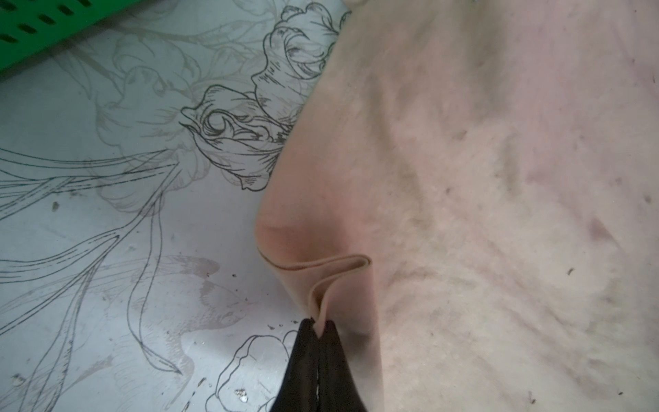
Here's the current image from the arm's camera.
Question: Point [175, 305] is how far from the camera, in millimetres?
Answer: 110 mm.

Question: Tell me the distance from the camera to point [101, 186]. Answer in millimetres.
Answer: 107 mm.

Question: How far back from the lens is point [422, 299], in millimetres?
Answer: 125 mm.

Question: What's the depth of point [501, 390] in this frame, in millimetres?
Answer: 129 mm.

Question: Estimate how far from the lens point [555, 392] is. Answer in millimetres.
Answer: 134 mm.

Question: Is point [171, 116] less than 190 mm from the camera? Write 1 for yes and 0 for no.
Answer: 1

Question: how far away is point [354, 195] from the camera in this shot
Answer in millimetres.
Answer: 122 mm.

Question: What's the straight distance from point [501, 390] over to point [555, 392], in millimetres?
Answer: 36 mm.

